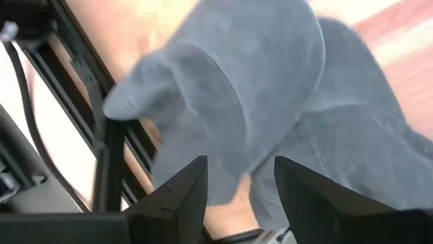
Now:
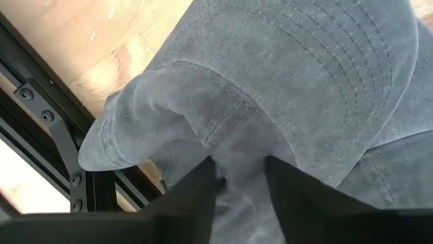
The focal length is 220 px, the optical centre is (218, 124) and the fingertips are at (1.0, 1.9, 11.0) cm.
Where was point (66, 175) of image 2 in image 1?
[92, 123]
